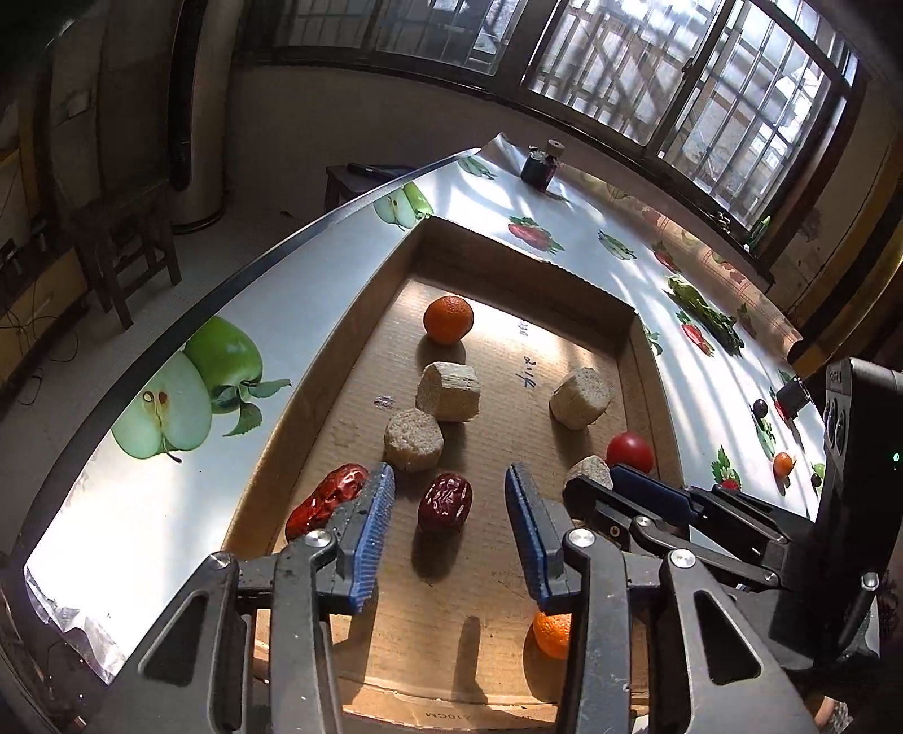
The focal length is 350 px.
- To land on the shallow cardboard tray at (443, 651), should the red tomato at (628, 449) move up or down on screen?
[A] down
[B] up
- [A] down
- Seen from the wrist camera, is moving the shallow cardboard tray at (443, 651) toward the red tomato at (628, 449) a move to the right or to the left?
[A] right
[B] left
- [A] right
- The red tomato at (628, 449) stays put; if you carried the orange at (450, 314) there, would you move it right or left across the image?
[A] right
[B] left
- [A] right
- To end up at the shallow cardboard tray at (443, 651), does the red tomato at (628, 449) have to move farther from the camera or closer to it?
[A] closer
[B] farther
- [A] closer
